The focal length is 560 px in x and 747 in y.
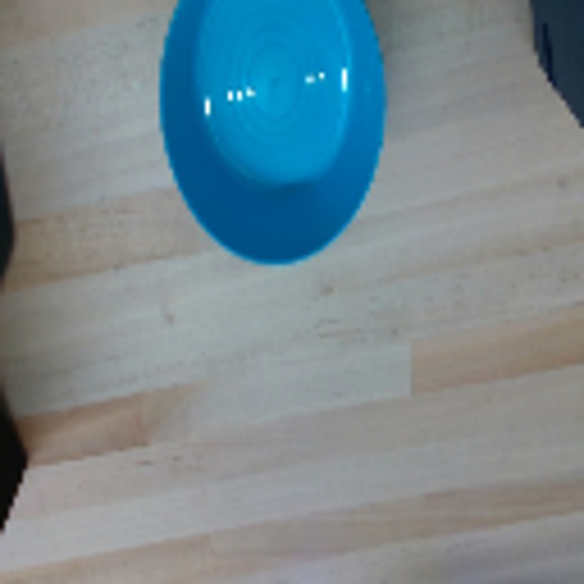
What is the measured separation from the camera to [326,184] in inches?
13.32

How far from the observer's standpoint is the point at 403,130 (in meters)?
0.34

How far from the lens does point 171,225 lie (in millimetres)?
358

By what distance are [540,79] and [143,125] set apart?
0.760ft

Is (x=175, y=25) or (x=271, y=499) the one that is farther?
(x=271, y=499)

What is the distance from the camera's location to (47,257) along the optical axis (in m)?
0.37

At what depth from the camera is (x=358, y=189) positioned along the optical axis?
0.32 meters

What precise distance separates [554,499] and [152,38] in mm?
381

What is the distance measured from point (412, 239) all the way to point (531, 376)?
0.396ft

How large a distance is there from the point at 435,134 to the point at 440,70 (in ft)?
0.09

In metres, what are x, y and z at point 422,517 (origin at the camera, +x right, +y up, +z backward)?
(0.101, -0.134, -0.445)

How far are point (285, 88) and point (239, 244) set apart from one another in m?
0.07

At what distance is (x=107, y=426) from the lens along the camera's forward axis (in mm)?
413

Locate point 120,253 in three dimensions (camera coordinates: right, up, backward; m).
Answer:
(-0.111, 0.018, -0.365)

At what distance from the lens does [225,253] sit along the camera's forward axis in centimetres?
36.5

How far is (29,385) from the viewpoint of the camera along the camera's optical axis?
1.314ft

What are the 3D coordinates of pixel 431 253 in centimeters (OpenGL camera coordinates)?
(8.9, 1.8, -36.5)

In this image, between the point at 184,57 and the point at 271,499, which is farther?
the point at 271,499

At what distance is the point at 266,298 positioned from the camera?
1.235 ft

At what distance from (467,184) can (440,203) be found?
1.8 centimetres

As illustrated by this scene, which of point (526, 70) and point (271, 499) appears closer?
point (526, 70)
